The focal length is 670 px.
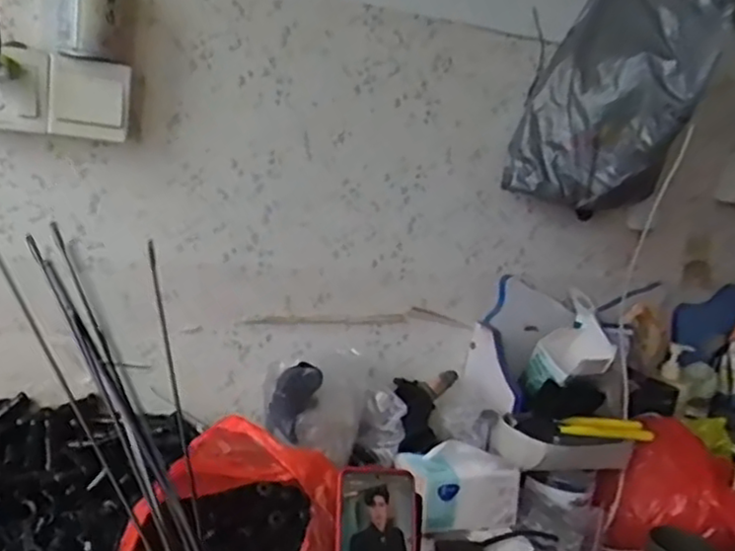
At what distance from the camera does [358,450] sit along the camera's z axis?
0.942 m

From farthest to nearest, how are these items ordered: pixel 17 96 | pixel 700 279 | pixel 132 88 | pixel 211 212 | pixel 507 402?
pixel 700 279 > pixel 507 402 > pixel 211 212 > pixel 132 88 > pixel 17 96

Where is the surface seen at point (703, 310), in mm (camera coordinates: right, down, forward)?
(613, 66, 1290)

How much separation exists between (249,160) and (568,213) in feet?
1.712

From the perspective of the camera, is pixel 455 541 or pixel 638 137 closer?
pixel 455 541

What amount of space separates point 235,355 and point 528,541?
462mm

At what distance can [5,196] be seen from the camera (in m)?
0.765

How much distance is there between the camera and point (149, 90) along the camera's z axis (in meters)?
0.804

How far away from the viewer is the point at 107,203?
82.0cm

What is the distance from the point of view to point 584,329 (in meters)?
1.080

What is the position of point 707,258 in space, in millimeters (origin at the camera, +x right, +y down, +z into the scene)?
(623, -30, 1302)

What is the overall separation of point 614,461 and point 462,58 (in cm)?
60.9

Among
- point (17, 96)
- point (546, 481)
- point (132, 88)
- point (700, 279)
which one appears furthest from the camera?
point (700, 279)

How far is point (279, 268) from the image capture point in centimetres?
93.6

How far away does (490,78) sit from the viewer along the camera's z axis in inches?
38.94

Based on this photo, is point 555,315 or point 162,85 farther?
point 555,315

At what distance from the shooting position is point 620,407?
42.62 inches

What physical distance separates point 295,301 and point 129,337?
23.3cm

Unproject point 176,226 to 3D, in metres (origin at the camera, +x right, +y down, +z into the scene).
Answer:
(-0.250, -0.063, 0.864)

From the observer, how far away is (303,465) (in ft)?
2.260

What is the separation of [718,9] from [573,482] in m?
0.625

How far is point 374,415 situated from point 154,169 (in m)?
0.436

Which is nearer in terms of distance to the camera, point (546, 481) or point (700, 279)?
point (546, 481)
